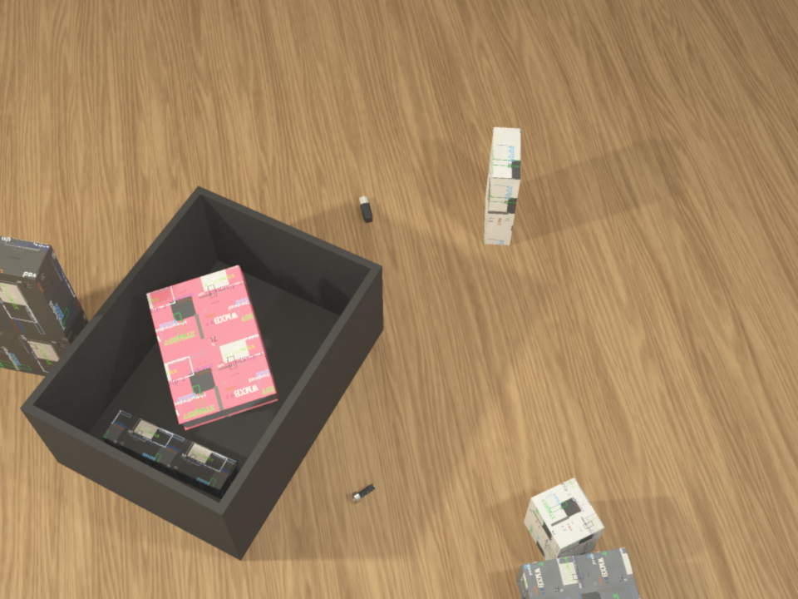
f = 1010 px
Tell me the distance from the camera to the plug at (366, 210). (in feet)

5.3

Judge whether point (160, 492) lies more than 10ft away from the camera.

No

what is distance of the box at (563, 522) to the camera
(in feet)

4.2

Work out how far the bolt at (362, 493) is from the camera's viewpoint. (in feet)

4.5

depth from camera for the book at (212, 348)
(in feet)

4.4

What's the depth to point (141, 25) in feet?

6.1

